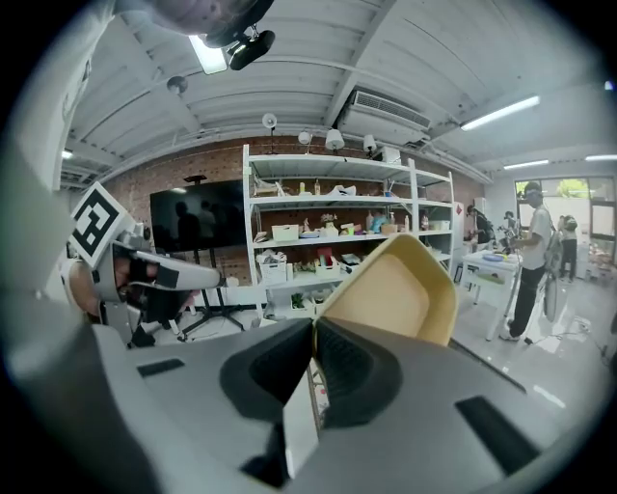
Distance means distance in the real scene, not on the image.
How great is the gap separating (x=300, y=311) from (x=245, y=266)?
104.8 centimetres

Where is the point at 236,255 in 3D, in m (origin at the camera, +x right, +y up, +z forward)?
(-1.086, -0.135, 1.940)

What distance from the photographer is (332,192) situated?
169.0cm

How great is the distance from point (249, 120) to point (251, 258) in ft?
7.371

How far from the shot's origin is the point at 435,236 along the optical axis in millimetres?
2287

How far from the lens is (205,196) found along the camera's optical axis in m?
1.339

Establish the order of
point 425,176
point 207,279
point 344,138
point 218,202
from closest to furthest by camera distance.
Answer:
point 207,279 → point 218,202 → point 425,176 → point 344,138

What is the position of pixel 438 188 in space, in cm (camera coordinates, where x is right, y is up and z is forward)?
(282.8, 129.0, 257.3)

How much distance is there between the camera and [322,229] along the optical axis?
155.6 cm

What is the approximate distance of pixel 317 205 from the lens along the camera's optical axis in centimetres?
193.2

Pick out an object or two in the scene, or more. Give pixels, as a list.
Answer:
- container (398,287)

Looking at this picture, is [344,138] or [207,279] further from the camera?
[344,138]

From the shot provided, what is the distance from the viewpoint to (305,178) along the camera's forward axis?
1963 millimetres

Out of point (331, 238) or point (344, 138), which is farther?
point (344, 138)

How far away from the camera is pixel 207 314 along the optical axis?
1555 millimetres

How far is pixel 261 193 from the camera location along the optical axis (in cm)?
140.0

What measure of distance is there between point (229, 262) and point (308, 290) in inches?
47.45

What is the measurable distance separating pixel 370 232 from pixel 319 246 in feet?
2.593
